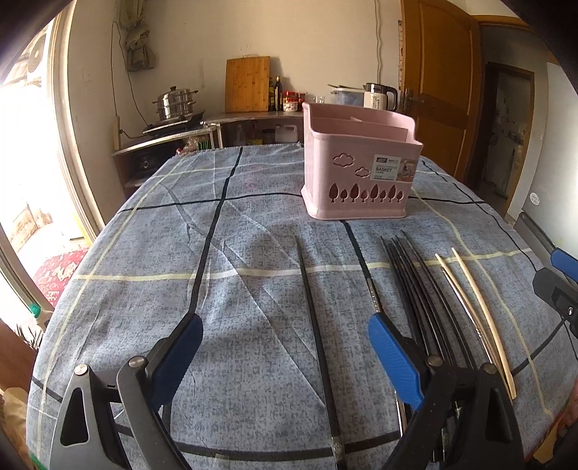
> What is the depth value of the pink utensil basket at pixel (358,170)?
Approximately 0.244 m.
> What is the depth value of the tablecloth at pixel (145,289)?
Approximately 0.192 m.
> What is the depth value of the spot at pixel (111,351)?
Approximately 0.136 m.
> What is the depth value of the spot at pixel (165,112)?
Approximately 1.032 m.
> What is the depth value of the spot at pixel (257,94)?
Approximately 1.249 m.
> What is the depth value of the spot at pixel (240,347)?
Approximately 0.152 m.
